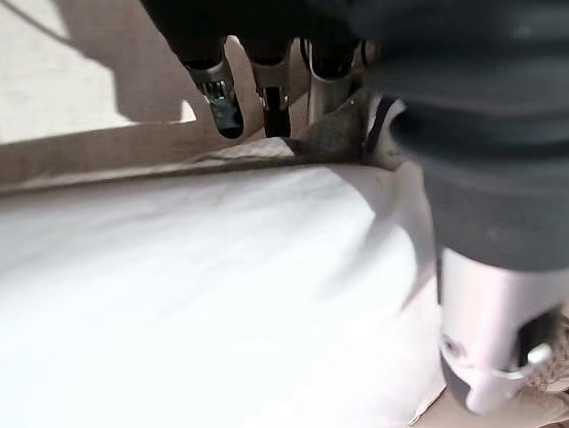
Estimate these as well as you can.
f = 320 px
Query: How far does point 539,250 sit from point 22,350? (Unit: inches) Format: JSON
Result: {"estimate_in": 4.9}
Query: How far is point 118,75 from point 65,248? (Unit: inches) Format: JSON
Result: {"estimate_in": 4.7}
Query: Along the viewing direction, how far away is point 539,250? (Unit: inches) Format: JSON
Result: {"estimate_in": 2.3}
Query: Could you tell me how far apart point 90,359 and point 121,71 really are? (Unit: inches) Format: JSON
Result: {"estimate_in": 5.9}
Query: Under 8 inches from the camera, point 65,248? Format: JSON
Result: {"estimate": true}
Query: Pick the nearer of point 118,75 and point 90,359. Format: JSON
Result: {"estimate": "point 90,359"}
Query: What's the distance from my viewpoint to point 478,297? (Unit: inches) Format: JSON
Result: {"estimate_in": 2.7}
